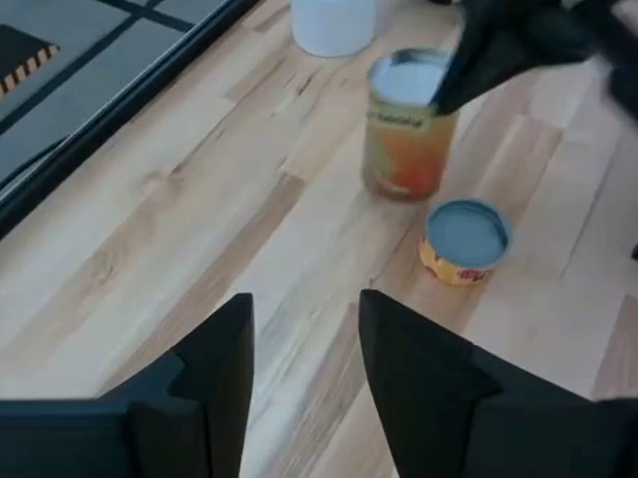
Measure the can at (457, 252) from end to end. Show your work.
Physical span: about 7.2 cm
Edges: (444, 281), (483, 202)
Apparent span = sqrt((483 - 444)^2 + (281 - 202)^2) = 88 px
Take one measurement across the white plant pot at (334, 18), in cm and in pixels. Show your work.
Physical span: about 9.8 cm
Edges: (293, 18), (379, 18)
Apparent span = 379 - 293 = 86 px
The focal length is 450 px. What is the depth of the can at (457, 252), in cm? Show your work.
Distance = focal length * physical span / apparent span = 450 * 7.2 / 88 = 36.8 cm
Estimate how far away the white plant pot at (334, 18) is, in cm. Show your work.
Distance = focal length * physical span / apparent span = 450 * 9.8 / 86 = 51.3 cm
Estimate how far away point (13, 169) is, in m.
1.717
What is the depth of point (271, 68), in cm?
52.9
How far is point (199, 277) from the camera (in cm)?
39.3
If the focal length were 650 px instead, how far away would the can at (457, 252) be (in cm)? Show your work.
Distance = focal length * physical span / apparent span = 650 * 7.2 / 88 = 53.2 cm
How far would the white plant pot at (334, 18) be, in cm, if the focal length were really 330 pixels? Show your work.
Distance = focal length * physical span / apparent span = 330 * 9.8 / 86 = 37.6 cm
